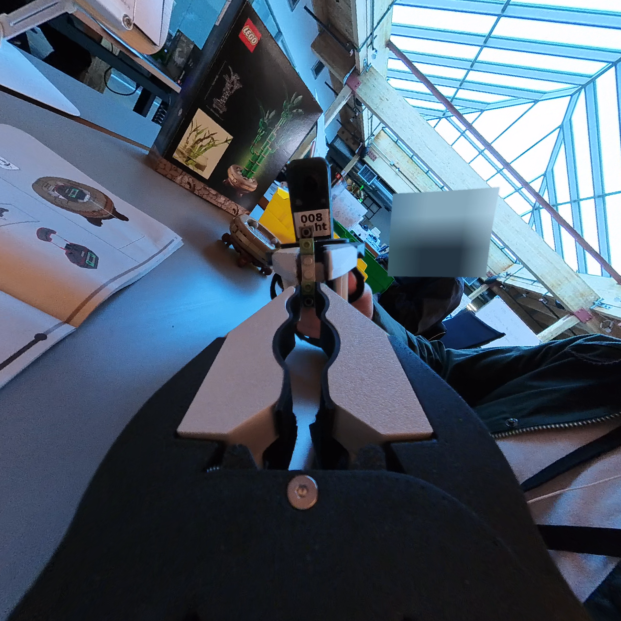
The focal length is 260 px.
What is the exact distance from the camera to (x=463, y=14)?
169.77 inches

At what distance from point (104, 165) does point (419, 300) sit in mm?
1048

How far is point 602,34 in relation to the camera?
3655 millimetres

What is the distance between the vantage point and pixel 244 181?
0.511 meters

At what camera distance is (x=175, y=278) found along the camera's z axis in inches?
10.54

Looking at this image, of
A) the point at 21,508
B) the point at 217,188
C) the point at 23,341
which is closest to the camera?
the point at 21,508

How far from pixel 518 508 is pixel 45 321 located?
0.217m

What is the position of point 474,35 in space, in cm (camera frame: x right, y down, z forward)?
(286.9, -480.2, 455.4)

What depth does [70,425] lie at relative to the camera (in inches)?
5.06

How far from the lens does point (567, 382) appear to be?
0.953 ft

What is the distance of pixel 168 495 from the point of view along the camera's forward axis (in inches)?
1.96

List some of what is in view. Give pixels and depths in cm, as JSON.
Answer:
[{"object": "grey desk", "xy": [141, 336], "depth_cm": 19.2}, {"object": "open white instruction booklet", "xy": [67, 242], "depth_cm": 18.7}]

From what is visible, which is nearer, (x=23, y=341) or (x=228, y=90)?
(x=23, y=341)

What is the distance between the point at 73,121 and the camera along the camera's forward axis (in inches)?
13.76

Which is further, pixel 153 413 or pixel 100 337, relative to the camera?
pixel 100 337

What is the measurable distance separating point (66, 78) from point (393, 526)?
0.716m

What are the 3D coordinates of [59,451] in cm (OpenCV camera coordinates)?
(-11.5, 6.4, 11.9)
